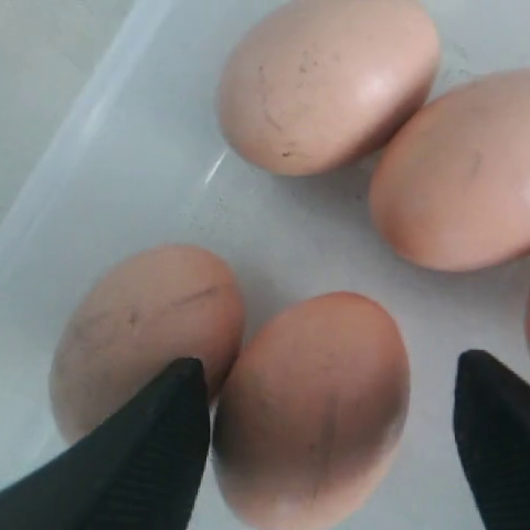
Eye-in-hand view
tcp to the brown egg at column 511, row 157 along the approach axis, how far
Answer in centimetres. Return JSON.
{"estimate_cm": 1.4}

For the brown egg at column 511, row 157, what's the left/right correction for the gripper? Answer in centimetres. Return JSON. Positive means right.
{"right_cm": 3.9}

